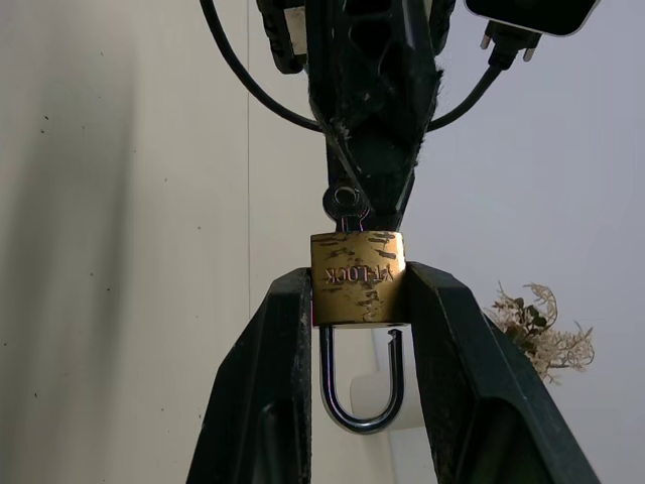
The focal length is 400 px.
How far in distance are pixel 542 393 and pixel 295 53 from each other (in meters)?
0.118

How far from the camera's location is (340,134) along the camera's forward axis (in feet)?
0.289

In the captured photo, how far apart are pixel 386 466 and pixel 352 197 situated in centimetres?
59.6

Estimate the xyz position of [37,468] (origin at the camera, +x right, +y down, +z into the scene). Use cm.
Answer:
(-11.5, 9.4, 16.2)

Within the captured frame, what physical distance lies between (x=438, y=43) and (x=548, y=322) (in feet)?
2.018

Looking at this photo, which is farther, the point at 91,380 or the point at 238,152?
the point at 238,152

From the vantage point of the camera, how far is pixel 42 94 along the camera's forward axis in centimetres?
21.8

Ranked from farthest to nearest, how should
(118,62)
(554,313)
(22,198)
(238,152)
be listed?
(554,313)
(238,152)
(118,62)
(22,198)

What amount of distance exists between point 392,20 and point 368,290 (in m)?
0.059

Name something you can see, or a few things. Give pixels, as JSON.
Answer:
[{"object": "silver U-shaped shackle", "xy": [361, 388]}]

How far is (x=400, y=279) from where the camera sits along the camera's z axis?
0.314 ft

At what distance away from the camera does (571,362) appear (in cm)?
59.8

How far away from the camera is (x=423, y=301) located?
0.085m

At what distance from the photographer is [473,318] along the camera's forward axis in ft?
0.232

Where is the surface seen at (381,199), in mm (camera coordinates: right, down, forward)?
(15, -10, 93)

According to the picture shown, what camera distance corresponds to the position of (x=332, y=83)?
84mm

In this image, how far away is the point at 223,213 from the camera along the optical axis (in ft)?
1.152

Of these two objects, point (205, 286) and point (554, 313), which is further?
point (554, 313)
